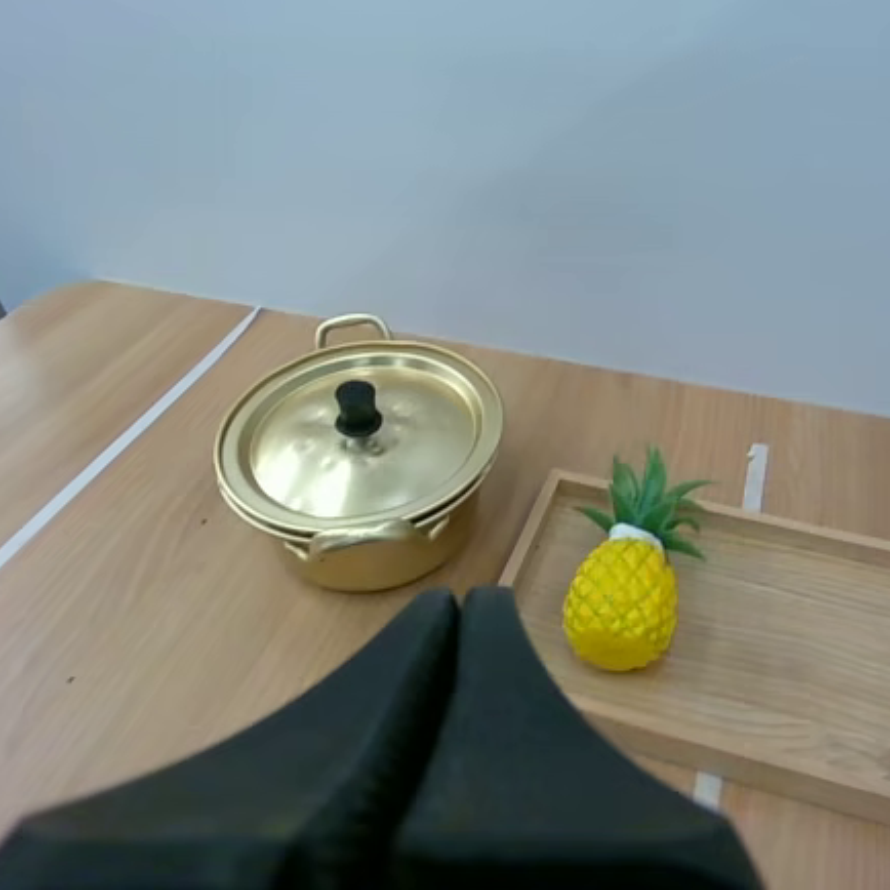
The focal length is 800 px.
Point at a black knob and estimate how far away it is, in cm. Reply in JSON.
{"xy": [357, 407], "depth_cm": 45.4}
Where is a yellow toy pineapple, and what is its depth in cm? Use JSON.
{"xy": [622, 593], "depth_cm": 39.2}
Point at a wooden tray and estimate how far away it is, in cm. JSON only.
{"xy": [858, 673], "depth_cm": 42.0}
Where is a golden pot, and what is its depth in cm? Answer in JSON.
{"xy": [357, 464], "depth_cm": 45.1}
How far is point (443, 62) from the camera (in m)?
0.525
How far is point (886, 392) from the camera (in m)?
0.585
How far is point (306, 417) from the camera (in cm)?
48.7
